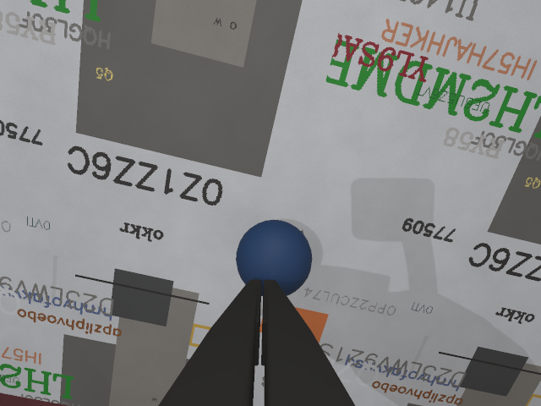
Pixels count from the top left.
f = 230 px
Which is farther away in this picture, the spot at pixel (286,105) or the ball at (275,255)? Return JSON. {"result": "spot at pixel (286,105)"}
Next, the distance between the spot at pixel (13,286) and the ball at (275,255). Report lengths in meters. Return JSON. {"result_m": 0.189}
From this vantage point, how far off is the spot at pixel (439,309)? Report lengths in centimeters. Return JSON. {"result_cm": 16.3}
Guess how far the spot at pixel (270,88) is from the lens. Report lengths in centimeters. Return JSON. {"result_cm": 13.2}
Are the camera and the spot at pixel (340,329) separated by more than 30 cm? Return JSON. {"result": false}
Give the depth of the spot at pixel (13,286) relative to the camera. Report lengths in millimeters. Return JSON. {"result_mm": 160}
